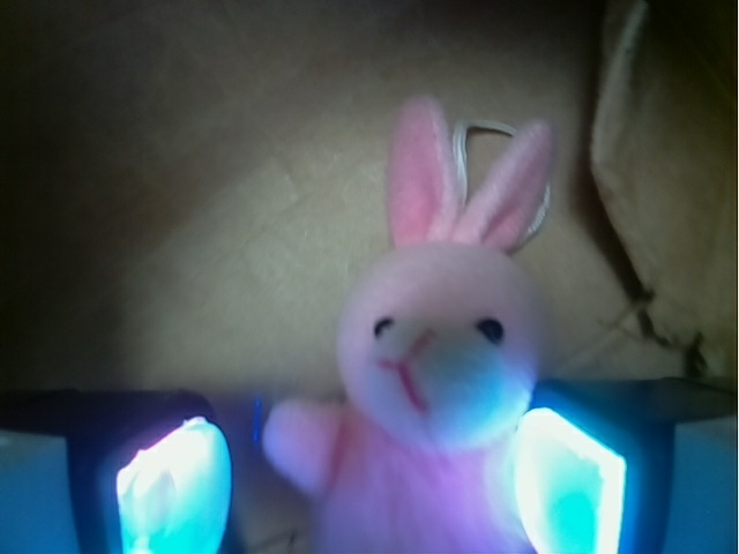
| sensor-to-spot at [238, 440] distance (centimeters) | 8.1 |
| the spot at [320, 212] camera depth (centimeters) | 8.2 |
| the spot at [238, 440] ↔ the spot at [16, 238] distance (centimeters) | 6.3 |
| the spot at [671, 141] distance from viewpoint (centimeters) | 7.6 |
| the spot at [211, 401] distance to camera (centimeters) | 8.2 |
